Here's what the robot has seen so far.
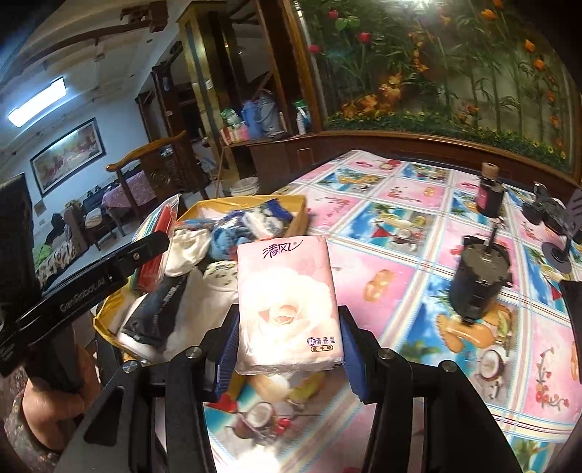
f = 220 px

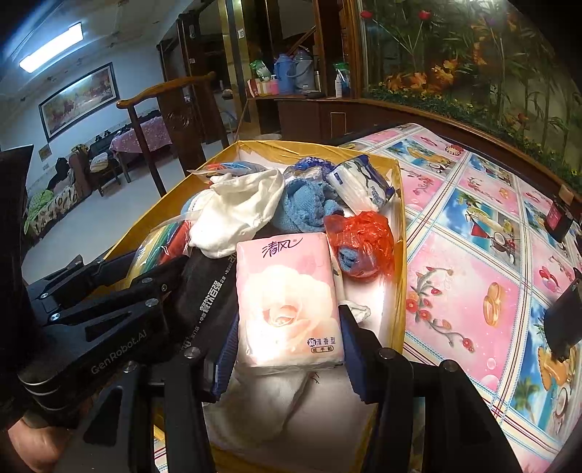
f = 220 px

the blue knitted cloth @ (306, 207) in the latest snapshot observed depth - 16.3 centimetres
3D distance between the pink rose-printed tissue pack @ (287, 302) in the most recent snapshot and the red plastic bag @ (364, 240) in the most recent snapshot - 7.6 centimetres
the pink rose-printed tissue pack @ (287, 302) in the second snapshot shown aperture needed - 4.9 centimetres
